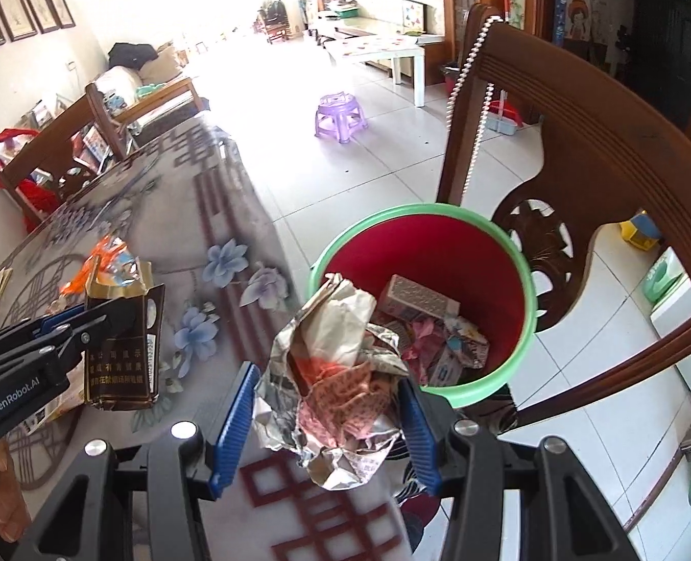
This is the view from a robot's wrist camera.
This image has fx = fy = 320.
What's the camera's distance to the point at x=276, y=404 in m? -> Around 0.106 metres
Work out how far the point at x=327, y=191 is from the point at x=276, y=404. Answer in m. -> Around 1.463 metres
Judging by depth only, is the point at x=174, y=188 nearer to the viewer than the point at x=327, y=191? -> Yes
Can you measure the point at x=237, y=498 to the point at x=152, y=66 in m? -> Around 3.512 metres
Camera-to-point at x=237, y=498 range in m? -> Around 0.197 metres
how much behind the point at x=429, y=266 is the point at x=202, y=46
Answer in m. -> Around 3.251 metres
